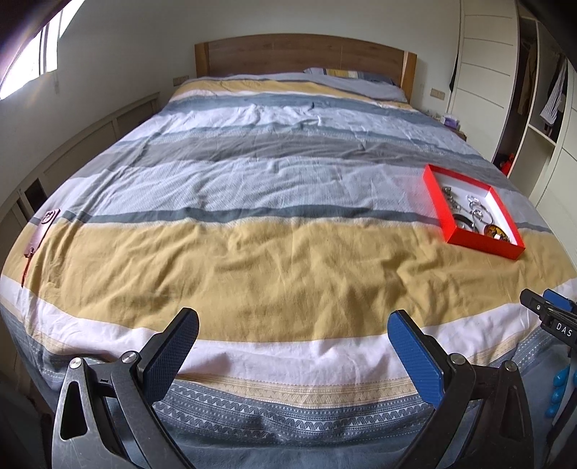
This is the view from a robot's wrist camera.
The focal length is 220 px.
Distance of the spot at pixel (282,139) from camera < 20 cm? Return JSON.
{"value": false}
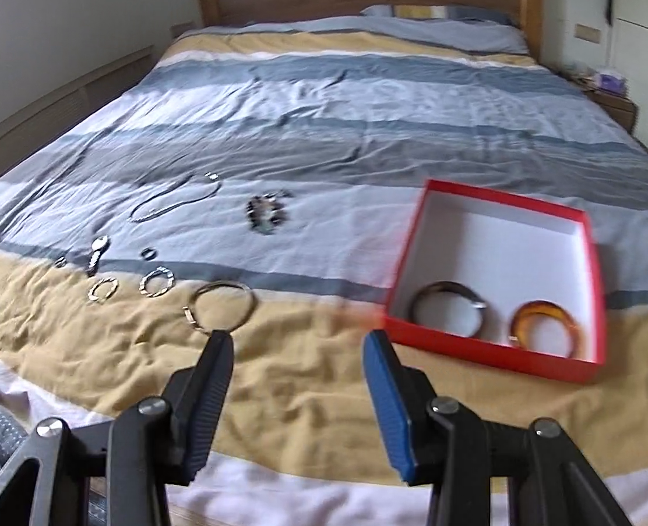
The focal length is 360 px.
Distance of the spot at pixel (586,153) from camera < 92 cm? Return JSON.
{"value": true}
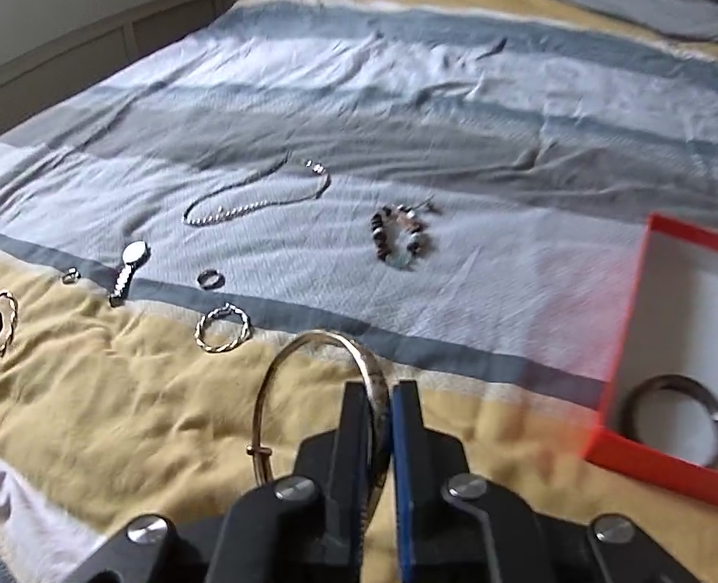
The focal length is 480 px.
Distance of the spot at pixel (121,17) from camera < 210 cm? Return JSON.
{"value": true}
